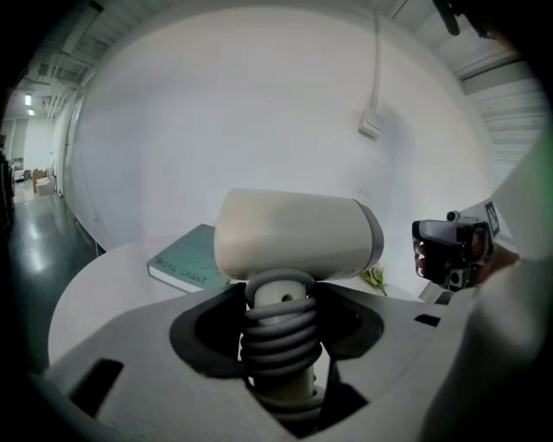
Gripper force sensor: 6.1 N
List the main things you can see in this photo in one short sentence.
A hair dryer with a coiled cord, a green book, a round white table, some greenery, a wall outlet and parts of a robot gripper are in view.
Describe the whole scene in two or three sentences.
A pale hair dryer with a grey cord wound around its handle is right in front of the camera, above a round white table with a green book on it. Behind the table is a plain white wall with a socket, and a long room with a dark, shiny floor stretches away on the left. Parts of a robot gripper frame the wide-angle view.
What depth would a depth sensor at the camera report for the white wall located at [258, 113] in cm? A rough figure will do.
40cm
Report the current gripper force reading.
It reads 6.1 N.
please estimate depth for the hair dryer located at [294, 235]
Report lengths in cm. A rough figure will do.
8cm
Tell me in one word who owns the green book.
Unknown
